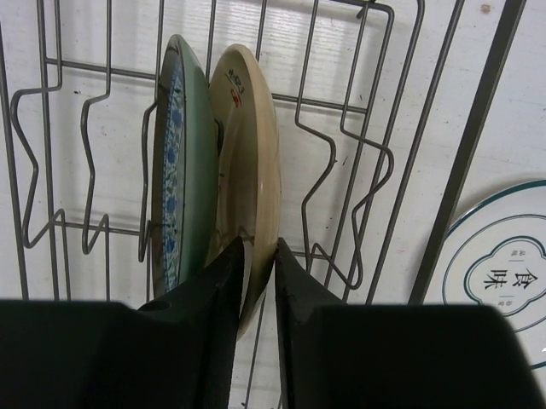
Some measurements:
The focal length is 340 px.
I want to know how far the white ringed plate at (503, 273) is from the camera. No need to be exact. Around 284 mm
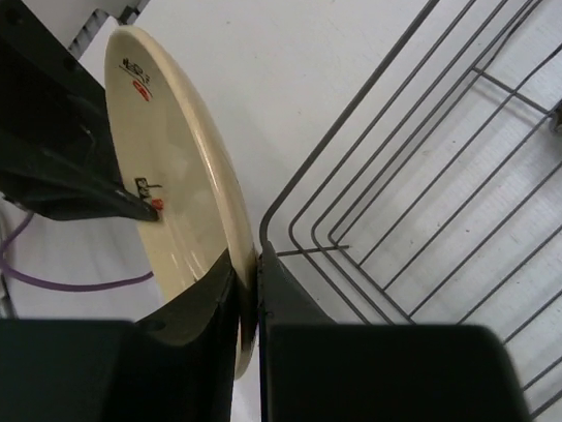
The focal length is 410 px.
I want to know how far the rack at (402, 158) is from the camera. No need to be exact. Around 384 mm
